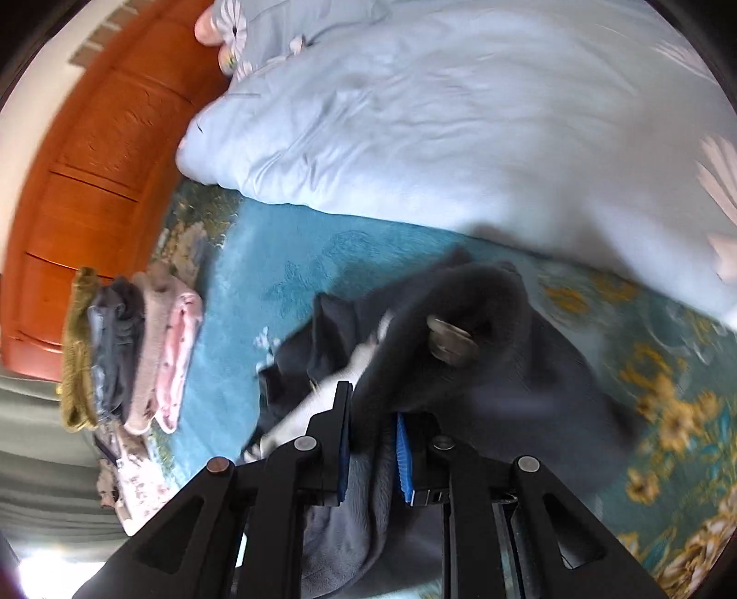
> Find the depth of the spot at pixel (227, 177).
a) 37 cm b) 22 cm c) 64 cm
a
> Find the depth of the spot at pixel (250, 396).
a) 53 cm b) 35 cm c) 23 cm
b
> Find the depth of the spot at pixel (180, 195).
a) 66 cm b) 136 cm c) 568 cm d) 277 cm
a
